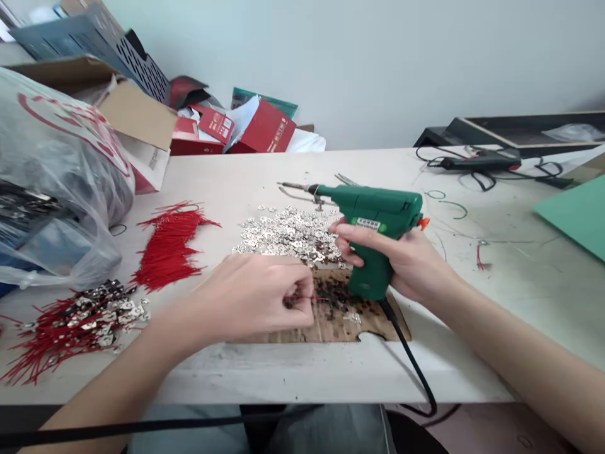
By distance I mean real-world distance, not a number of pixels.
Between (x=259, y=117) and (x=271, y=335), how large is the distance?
1040 mm

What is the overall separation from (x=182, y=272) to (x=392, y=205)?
0.933 ft

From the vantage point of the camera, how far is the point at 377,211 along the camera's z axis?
21.2cm

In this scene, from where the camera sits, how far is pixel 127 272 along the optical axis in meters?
0.258

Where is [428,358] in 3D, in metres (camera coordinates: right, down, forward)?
(0.127, 0.180, 0.228)

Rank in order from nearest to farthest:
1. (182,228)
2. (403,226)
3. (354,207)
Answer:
(403,226) → (354,207) → (182,228)

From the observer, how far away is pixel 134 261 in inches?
10.70

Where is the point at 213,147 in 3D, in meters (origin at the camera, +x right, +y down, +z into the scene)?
(-0.376, -0.443, 0.805)

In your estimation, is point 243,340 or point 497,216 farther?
point 497,216

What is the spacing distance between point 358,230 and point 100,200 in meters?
0.278

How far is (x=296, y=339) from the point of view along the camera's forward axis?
0.225 meters

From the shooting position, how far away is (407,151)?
574mm

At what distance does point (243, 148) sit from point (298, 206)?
101.9 cm

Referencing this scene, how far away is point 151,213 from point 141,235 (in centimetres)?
6.6

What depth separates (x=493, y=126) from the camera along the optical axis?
878 millimetres

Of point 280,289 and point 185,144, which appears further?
point 185,144

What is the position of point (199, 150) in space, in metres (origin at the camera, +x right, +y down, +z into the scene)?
(-0.425, -0.417, 0.779)

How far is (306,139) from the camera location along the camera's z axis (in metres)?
1.060

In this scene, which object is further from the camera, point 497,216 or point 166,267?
point 497,216

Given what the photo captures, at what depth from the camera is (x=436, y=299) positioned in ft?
0.658

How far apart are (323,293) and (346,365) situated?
94 millimetres

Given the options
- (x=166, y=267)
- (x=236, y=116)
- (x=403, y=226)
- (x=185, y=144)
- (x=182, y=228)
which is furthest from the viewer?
(x=236, y=116)

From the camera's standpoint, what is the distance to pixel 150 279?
0.252 metres
